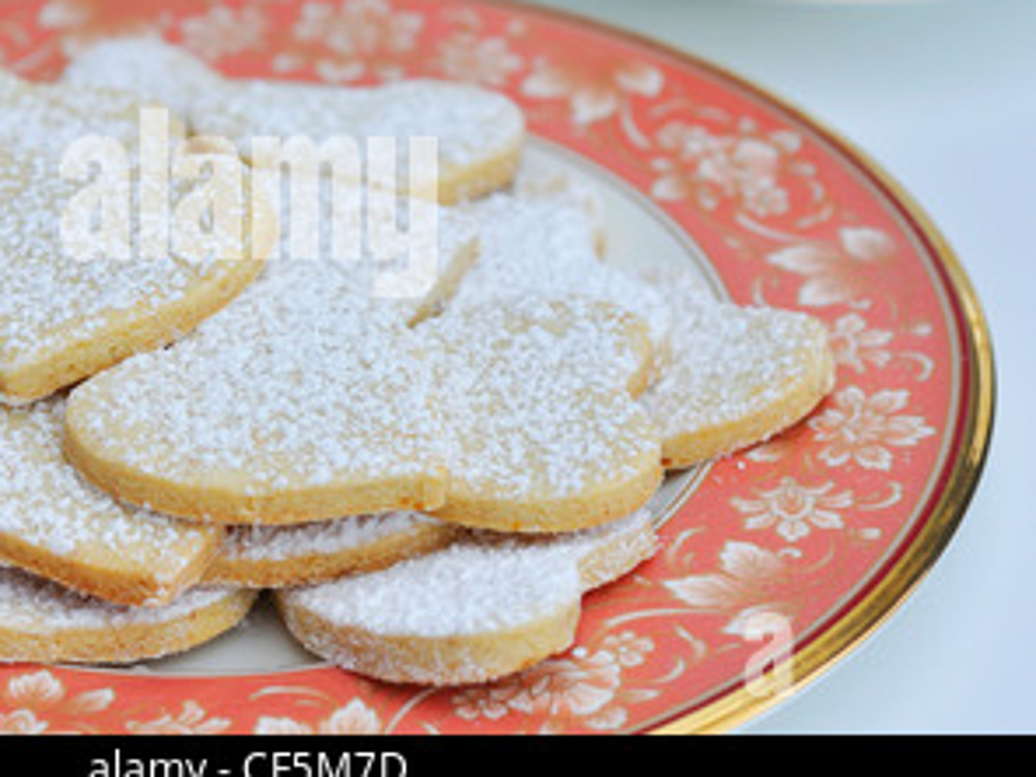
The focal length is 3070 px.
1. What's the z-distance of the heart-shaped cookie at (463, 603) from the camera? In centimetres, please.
Around 44.2 centimeters.
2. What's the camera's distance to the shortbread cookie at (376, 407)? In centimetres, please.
Around 44.9 centimeters.
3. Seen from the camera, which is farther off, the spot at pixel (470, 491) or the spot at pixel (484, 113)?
The spot at pixel (484, 113).
